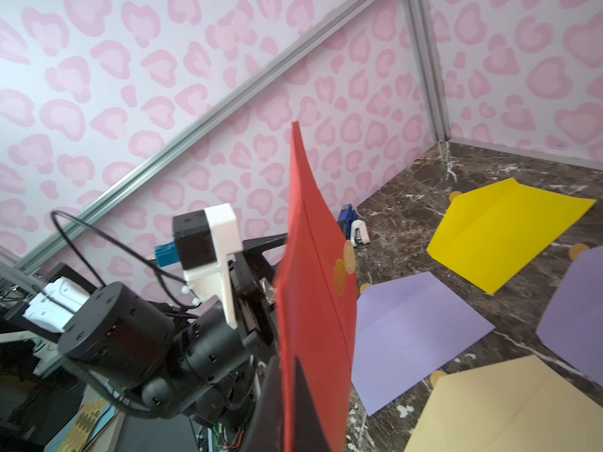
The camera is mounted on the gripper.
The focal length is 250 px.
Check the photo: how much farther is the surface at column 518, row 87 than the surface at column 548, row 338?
about 18.3 cm

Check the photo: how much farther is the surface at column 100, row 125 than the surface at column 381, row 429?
about 10.5 cm

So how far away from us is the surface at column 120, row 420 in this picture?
about 57.7 cm

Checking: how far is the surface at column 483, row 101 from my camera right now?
about 61.0 cm

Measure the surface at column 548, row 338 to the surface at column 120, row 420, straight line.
about 84.7 cm

